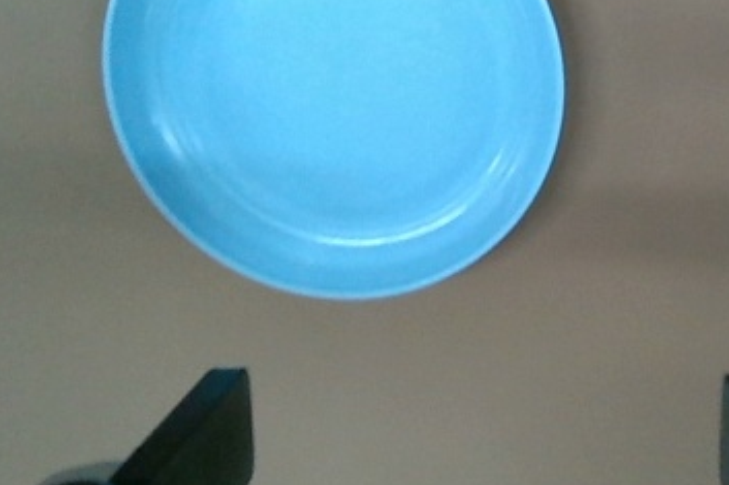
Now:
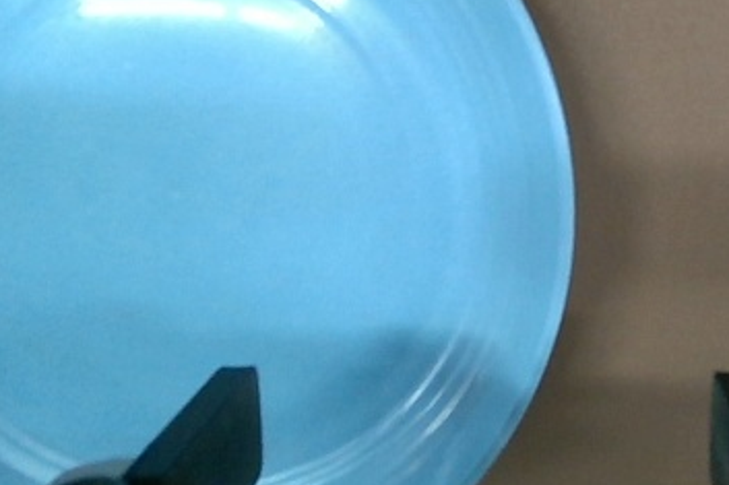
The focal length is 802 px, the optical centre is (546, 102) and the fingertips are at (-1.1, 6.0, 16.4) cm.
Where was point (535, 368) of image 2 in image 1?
[555, 146]
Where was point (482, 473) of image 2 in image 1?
[531, 199]
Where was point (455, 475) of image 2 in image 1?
[519, 200]
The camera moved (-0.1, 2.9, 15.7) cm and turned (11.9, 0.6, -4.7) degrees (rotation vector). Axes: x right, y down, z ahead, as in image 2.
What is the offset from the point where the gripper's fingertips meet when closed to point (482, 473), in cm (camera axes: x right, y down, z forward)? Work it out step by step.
In image 1: (531, 199)
Lens distortion: small
Corrected for the turn = (531, 199) rotated by (-11.9, -0.6, 4.7) degrees = (506, 373)
Disparity in y = 373 − 473 = -100 px
Pixels from centre = 373 − 102 = 271 px
Depth = (focal length × move down − pixels from centre × move ahead) ÷ disparity = (802 × 2.9 − 271 × 15.7) ÷ (-100) = (2325.8 − 4254.7) ÷ (-100) = -1928.9 ÷ (-100) = 19.3 cm
Right of the camera = (x − centre x) × depth ÷ focal length = (482 − 546) × 19.3 ÷ 802 = -1.5 cm
Down from the camera = (y − centre y) × depth ÷ focal length = (473 − 102) × 19.3 ÷ 802 = 8.9 cm
Offset = (right, down, depth) − fingertips = (-1.5, 8.9, 19.3) − (-1.1, 6.0, 16.4) = (-0.4, 2.9, 2.9) cm
Between the fingers? no
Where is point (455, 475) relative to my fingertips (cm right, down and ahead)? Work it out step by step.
In image 1: (519, 200)
Lens distortion: small
Corrected for the turn = (519, 200) rotated by (-11.9, -0.6, 4.7) degrees = (494, 373)
Disparity in y = 373 − 475 = -102 px
Pixels from centre = 373 − 102 = 271 px
Depth = (focal length × move down − pixels from centre × move ahead) ÷ disparity = (802 × 2.9 − 271 × 15.7) ÷ (-102) = (2325.8 − 4254.7) ÷ (-102) = -1928.9 ÷ (-102) = 18.9 cm
Right of the camera = (x − centre x) × depth ÷ focal length = (455 − 546) × 18.9 ÷ 802 = -2.1 cm
Down from the camera = (y − centre y) × depth ÷ focal length = (475 − 102) × 18.9 ÷ 802 = 8.8 cm
Offset = (right, down, depth) − fingertips = (-2.1, 8.8, 18.9) − (-1.1, 6.0, 16.4) = (-1.0, 2.8, 2.5) cm
Between the fingers? no
